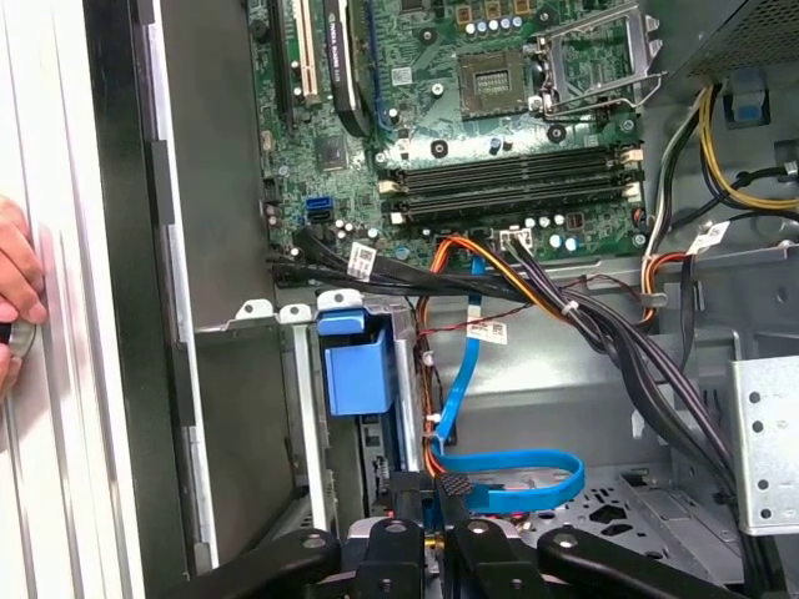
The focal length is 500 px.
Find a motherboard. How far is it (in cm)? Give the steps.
Location: (420, 121)
Opposite edges: (261, 132), (638, 132)
Size in pixels = 638 - 261 = 377 px
Physical size: about 24.5 cm
Depth = focal length * physical size / size in pixels = 500 * 24.5 / 377 = 32.5 cm
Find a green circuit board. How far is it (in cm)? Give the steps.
Location: (428, 50)
Opposite edges: (261, 132), (638, 132)
Size in pixels = 638 - 261 = 377 px
Physical size: about 24.5 cm
Depth = focal length * physical size / size in pixels = 500 * 24.5 / 377 = 32.5 cm
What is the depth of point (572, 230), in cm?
31.3
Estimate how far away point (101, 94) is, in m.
0.18
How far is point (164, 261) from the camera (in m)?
0.18
